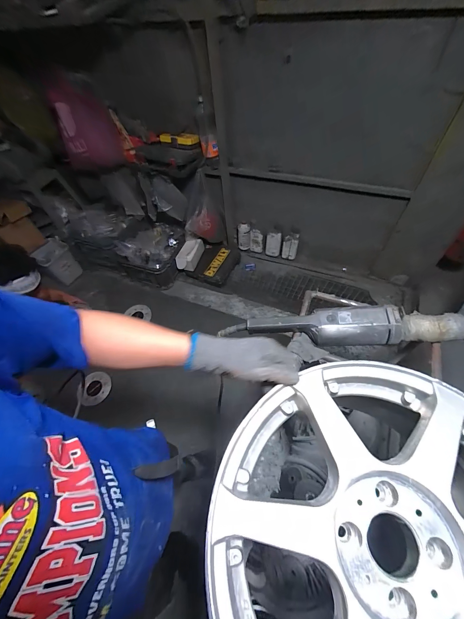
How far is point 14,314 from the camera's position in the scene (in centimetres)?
27.5

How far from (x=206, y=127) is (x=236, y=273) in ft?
2.602

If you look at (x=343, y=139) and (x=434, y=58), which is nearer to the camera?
(x=434, y=58)

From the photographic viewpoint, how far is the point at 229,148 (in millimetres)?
1524

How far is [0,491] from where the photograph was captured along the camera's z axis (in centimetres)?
19.2

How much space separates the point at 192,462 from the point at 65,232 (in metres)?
1.449

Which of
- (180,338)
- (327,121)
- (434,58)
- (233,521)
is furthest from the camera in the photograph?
(327,121)

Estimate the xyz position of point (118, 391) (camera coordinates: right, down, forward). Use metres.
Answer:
(-0.570, 0.413, 1.313)

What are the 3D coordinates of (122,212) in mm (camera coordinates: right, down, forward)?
(-682, -606, 1627)

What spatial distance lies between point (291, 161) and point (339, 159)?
280 millimetres

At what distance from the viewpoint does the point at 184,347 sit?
395mm

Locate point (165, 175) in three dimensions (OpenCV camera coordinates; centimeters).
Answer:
(-35.8, -72.0, 139.9)

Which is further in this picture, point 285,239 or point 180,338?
point 285,239

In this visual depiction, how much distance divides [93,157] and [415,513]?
1.835m

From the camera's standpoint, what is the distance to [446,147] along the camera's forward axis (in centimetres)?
112.2

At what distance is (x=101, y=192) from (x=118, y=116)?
0.441 metres

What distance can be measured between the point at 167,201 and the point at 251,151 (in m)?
0.583

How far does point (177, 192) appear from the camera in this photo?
1.460 m

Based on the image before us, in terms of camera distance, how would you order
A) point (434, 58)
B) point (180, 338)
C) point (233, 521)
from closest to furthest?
point (233, 521) → point (180, 338) → point (434, 58)

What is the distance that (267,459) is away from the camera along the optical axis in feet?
1.692

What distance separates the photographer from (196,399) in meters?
1.279

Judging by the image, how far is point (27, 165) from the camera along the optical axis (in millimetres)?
1467

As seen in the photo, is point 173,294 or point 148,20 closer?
point 148,20
